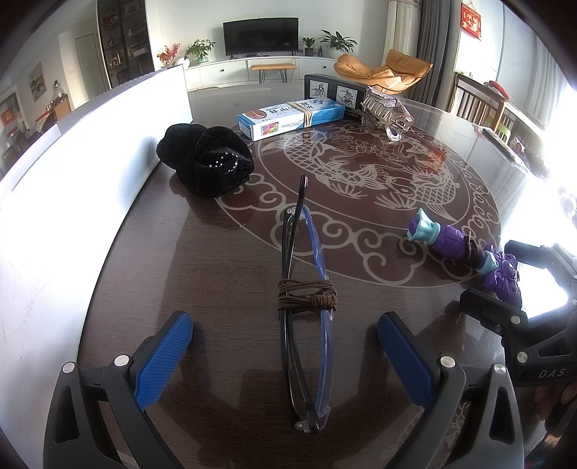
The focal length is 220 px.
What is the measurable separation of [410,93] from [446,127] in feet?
7.627

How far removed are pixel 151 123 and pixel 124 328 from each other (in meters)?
0.194

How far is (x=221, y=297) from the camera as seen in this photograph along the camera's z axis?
0.115 m

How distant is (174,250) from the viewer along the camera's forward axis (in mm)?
132

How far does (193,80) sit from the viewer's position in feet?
6.295

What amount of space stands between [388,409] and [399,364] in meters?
0.030

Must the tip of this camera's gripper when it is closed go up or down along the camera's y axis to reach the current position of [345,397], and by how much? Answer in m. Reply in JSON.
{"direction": "down", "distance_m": 0.033}

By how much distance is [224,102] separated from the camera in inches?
12.51

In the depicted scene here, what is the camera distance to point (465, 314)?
10.2cm

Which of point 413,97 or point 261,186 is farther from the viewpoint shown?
point 413,97

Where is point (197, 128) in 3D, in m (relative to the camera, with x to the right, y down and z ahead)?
(-0.070, -0.100, 0.153)

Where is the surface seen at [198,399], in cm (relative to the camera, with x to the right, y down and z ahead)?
(-4.0, 7.1, 8.3)

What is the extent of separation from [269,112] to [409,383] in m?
0.258

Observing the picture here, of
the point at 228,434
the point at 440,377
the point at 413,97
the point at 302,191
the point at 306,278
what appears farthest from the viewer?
the point at 413,97

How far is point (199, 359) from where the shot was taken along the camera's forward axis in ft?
0.310

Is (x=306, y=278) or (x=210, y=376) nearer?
(x=210, y=376)

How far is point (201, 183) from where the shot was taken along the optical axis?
0.460ft

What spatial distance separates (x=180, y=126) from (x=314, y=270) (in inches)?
6.47

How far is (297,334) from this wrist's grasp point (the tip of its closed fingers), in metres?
0.029

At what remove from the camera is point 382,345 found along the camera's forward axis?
9.4 cm

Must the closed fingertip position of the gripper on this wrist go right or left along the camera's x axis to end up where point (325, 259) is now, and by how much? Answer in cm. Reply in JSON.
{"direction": "right", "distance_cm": 2.5}

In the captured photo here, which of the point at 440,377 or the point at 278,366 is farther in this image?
the point at 278,366

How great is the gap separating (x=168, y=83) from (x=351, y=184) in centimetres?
23.8

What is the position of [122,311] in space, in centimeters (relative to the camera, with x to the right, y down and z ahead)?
(-9.8, 3.8, 10.7)

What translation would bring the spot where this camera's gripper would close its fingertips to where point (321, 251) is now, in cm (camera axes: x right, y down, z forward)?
(2.3, -3.4, 0.0)

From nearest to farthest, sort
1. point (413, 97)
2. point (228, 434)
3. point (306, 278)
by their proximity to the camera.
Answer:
point (228, 434) → point (306, 278) → point (413, 97)

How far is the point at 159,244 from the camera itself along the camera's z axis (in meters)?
0.136
